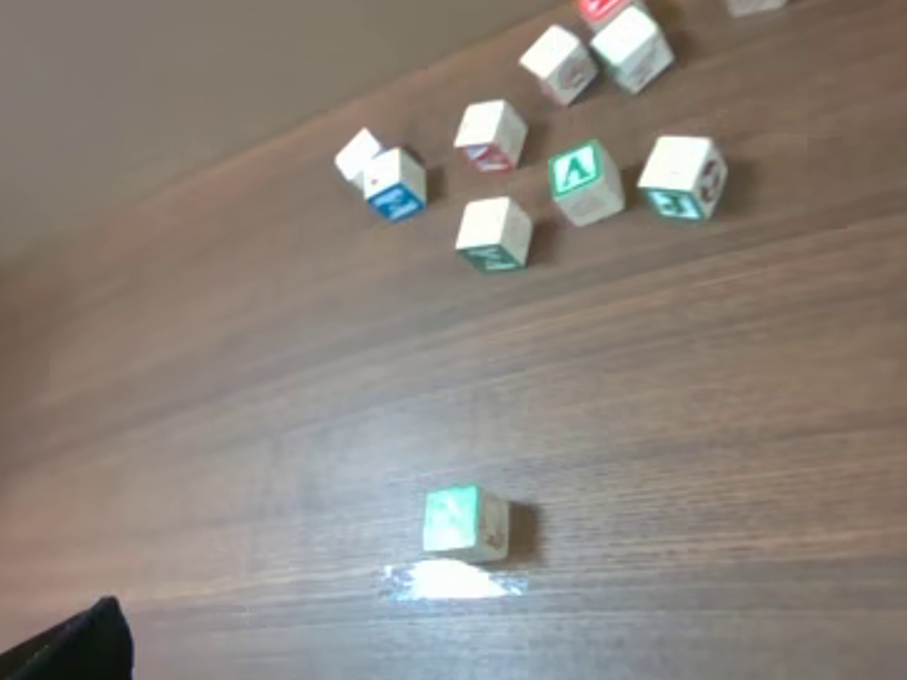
> gripper aperture needed for the whitish wooden cube located at column 631, row 43?
3.5 centimeters.
